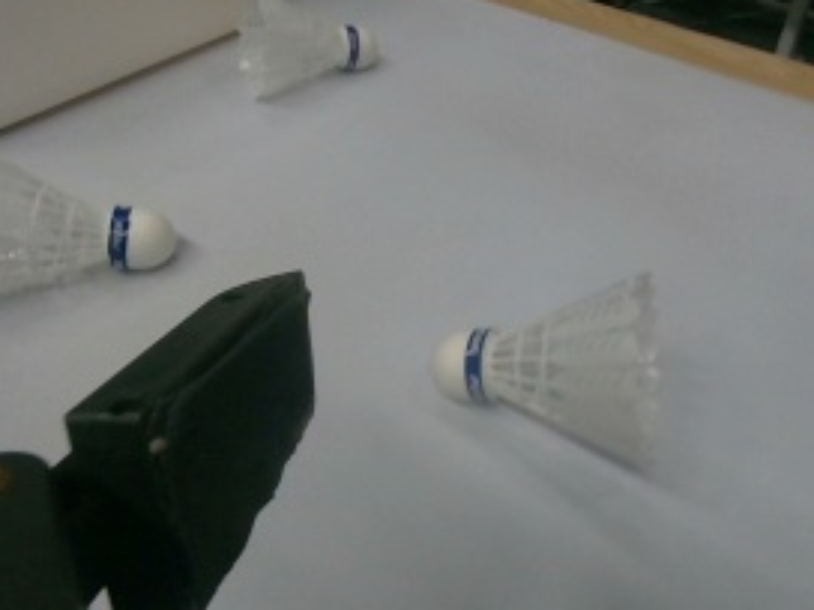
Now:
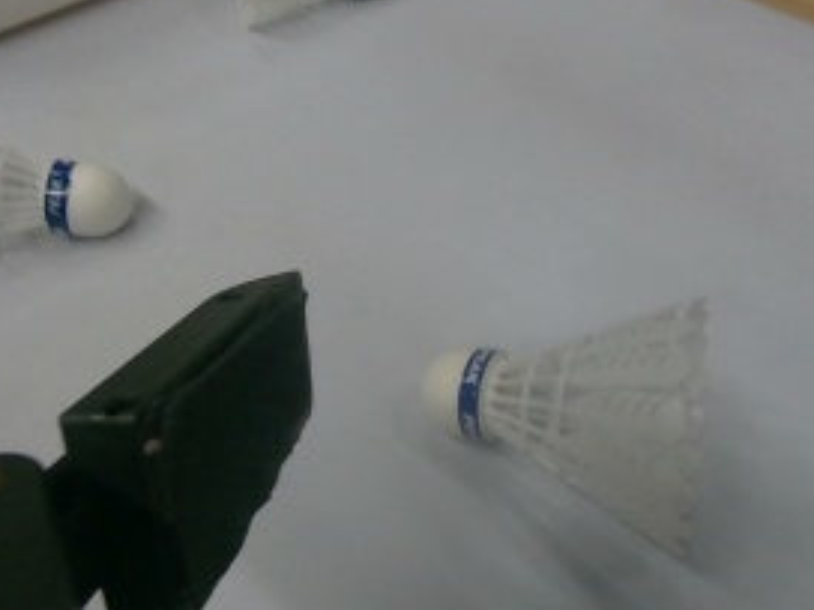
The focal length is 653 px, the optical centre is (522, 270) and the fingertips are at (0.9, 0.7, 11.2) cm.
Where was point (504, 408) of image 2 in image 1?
[501, 367]
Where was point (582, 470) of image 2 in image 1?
[564, 405]
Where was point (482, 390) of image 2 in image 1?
[483, 358]
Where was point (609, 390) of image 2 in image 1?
[581, 336]
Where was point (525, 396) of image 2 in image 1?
[517, 355]
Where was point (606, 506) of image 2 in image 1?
[586, 439]
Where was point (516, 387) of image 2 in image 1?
[509, 350]
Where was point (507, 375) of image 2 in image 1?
[501, 343]
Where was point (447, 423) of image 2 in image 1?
[455, 389]
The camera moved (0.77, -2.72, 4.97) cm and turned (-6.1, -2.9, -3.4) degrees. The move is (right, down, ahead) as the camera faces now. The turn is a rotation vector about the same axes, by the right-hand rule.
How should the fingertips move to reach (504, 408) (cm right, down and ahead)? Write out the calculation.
Same point in image 1: (501, 367)
Lens distortion: small
Without the rotation = (501, 367) rotated by (6.1, 2.9, 3.4) degrees = (531, 296)
Shift in y = 296 - 408 = -112 px
Pixels from centre = 296 - 270 = 26 px
Depth = (focal length × move down - pixels from centre × move ahead) / shift = (653 × (-2.72) - 26 × 4.97) / (-112) = (-1776.16 - 129.22) / (-112) = -1905.38 / (-112) = 17.0 cm
Right of the camera = (x - centre x) × depth / focal length = (504 - 522) × 17.0 / 653 = -0.5 cm
Down from the camera = (y - centre y) × depth / focal length = (408 - 270) × 17.0 / 653 = 3.6 cm
From the fingertips = (right, down, depth) - fingertips = (-0.5, 3.6, 17.0) - (0.9, 0.7, 11.2) = (-1.4, 2.9, 5.8) cm
Between the fingers? no
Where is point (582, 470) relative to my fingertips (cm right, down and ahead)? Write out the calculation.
Same point in image 1: (564, 405)
Lens distortion: small
Without the rotation = (564, 405) rotated by (6.1, 2.9, 3.4) degrees = (590, 337)
Shift in y = 337 - 470 = -133 px
Pixels from centre = 337 - 270 = 67 px
Depth = (focal length × move down - pixels from centre × move ahead) / shift = (653 × (-2.72) - 67 × 4.97) / (-133) = (-1776.16 - 332.99) / (-133) = -2109.15 / (-133) = 15.9 cm
Right of the camera = (x - centre x) × depth / focal length = (582 - 522) × 15.9 / 653 = 1.5 cm
Down from the camera = (y - centre y) × depth / focal length = (470 - 270) × 15.9 / 653 = 4.9 cm
From the fingertips = (right, down, depth) - fingertips = (1.5, 4.9, 15.9) - (0.9, 0.7, 11.2) = (0.6, 4.2, 4.7) cm
Between the fingers? no
